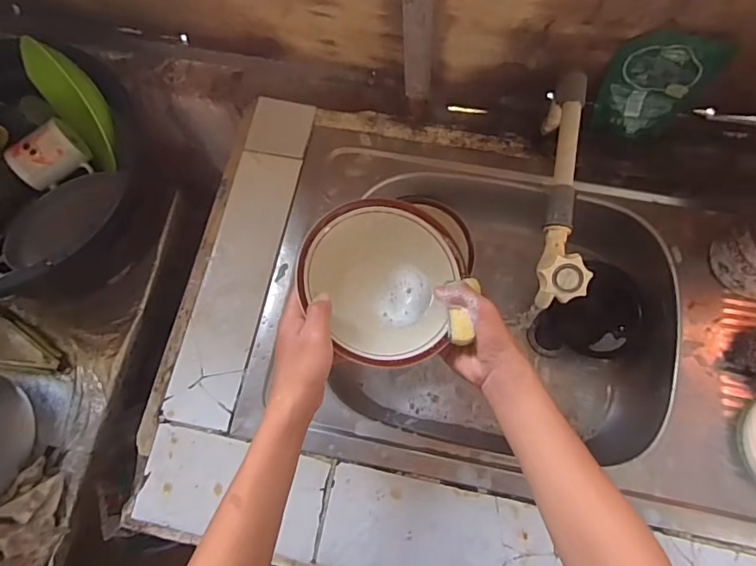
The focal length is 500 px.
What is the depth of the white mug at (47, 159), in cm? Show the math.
Endpoints: (7, 166), (66, 126)
True size ≈ 11.7 cm
Apparent size = √((66 − 7)² + (166 − 126)²) = 71 px
Distance = focal length × true size / apparent size = 500 × 11.7 / 71 = 82.4 cm
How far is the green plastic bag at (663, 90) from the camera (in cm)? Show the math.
Endpoints: (698, 34), (612, 133)
True size ≈ 16.6 cm
Apparent size = √((698 − 612)² + (133 − 34)²) = 131 px
Distance = focal length × true size / apparent size = 500 × 16.6 / 131 = 63.4 cm
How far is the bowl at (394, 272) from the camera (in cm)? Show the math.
Endpoints: (294, 278), (468, 278)
True size ≈ 18.3 cm
Apparent size = 468 − 294 = 174 px
Distance = focal length × true size / apparent size = 500 × 18.3 / 174 = 52.6 cm
